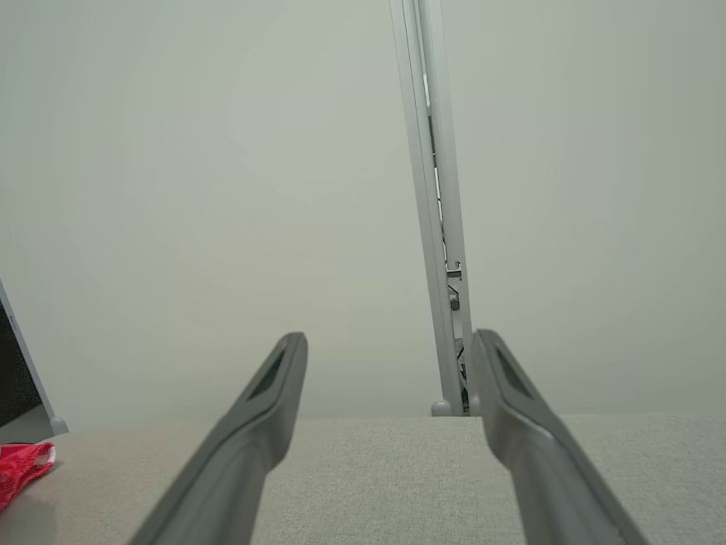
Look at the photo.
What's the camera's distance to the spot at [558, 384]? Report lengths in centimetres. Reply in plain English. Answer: From the viewpoint of this photo, the spot at [558, 384] is 67.8 cm away.
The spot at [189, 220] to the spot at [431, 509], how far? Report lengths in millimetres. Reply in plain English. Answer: From the spot at [189, 220] to the spot at [431, 509] it is 677 mm.
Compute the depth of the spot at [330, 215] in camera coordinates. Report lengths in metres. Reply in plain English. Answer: The distance between the lens and the spot at [330, 215] is 0.719 m.
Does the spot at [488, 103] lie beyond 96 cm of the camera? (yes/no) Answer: No.
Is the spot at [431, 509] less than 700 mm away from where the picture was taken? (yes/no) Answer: Yes.
